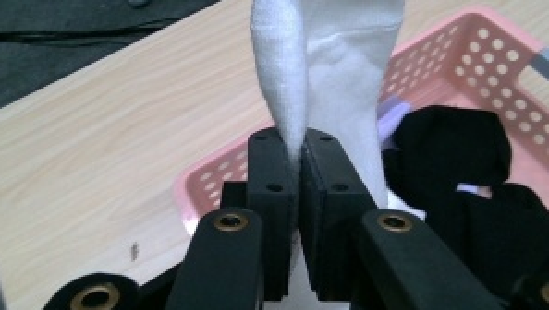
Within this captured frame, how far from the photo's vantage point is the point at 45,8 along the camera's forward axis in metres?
1.417

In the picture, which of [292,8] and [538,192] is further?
[538,192]

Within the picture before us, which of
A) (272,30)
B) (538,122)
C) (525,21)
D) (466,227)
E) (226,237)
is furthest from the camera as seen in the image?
(525,21)

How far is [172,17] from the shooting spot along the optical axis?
1.362m

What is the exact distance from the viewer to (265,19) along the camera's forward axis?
97mm

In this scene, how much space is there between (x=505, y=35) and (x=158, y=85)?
0.321 m

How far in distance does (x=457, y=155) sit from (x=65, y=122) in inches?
14.78

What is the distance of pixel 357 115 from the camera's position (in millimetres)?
154

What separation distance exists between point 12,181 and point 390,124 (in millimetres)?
357

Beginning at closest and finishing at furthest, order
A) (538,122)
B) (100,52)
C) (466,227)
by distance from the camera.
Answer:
(466,227) < (538,122) < (100,52)

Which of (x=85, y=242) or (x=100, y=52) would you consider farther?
(x=100, y=52)

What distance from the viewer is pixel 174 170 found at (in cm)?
37.2

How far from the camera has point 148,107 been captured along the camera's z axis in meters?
0.406

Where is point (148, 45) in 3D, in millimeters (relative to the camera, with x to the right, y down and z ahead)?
(-141, -123, 446)

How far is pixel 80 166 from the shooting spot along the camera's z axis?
378 mm

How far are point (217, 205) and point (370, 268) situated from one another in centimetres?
26.4

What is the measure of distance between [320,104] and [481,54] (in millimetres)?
279

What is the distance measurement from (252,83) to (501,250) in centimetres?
26.5

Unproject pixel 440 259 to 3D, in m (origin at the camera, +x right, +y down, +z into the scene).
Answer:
(0.027, 0.017, 0.066)

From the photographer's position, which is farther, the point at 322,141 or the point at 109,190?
the point at 109,190

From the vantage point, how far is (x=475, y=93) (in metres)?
0.377

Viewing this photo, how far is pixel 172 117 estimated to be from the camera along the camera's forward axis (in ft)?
1.311

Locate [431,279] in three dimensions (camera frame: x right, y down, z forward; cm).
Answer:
(2.4, 1.9, 6.1)
